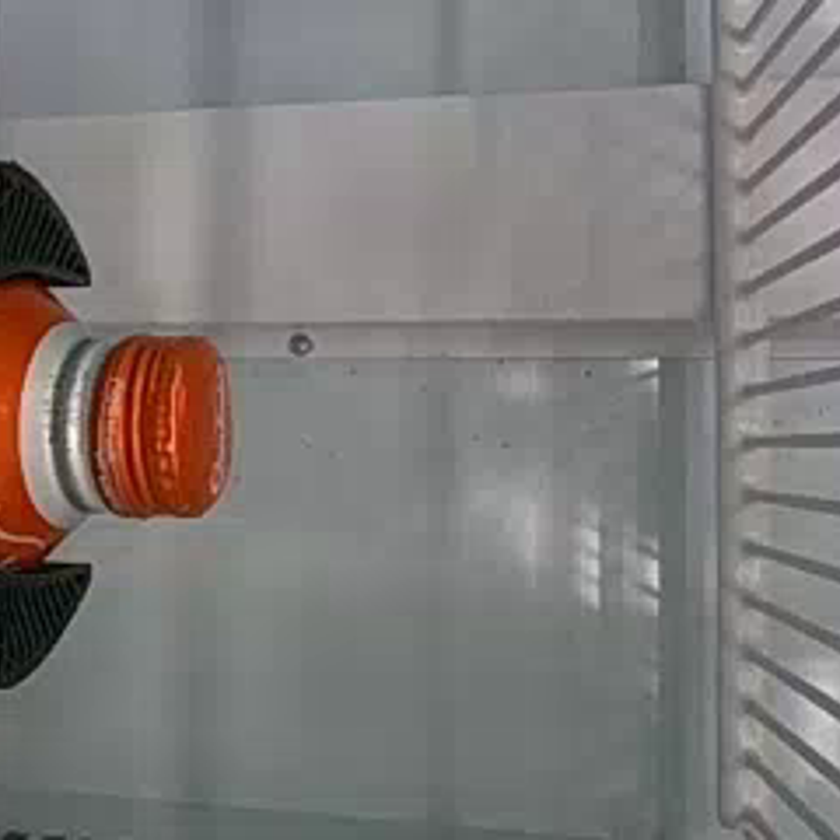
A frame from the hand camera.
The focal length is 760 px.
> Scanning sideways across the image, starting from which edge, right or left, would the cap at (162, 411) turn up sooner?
Left
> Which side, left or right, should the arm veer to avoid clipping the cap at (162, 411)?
Right
